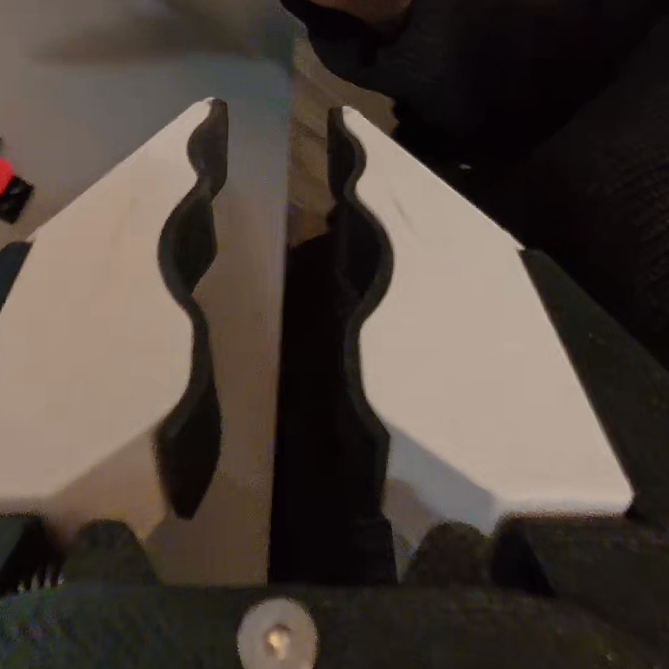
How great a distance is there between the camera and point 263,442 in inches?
9.48

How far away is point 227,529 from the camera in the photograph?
8.52 inches

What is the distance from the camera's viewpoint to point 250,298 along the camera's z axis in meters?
0.265

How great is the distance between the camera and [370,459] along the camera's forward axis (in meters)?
0.079

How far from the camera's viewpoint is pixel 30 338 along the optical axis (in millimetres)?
80

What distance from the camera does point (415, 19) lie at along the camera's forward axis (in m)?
0.291

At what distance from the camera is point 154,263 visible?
0.295 ft

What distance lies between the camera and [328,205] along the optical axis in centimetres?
37.7

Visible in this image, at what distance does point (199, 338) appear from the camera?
0.269ft
